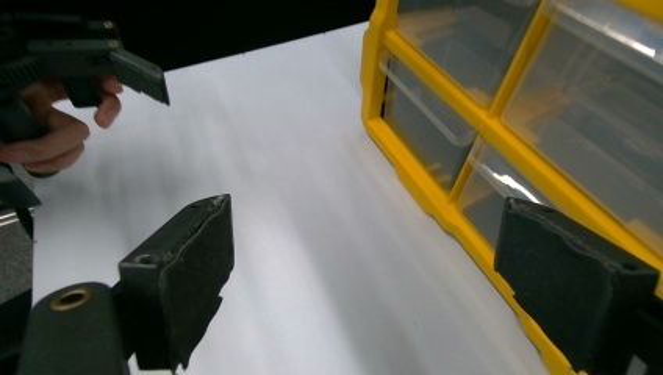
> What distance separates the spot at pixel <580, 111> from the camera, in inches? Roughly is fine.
About 7 in
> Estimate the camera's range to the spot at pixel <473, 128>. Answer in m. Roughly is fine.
About 0.23 m
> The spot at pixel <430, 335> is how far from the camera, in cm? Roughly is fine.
About 25 cm
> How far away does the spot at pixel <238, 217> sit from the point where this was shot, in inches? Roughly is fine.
About 12 in
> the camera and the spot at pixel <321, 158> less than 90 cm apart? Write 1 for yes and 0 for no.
1
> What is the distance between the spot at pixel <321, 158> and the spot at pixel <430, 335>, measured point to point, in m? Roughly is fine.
About 0.20 m
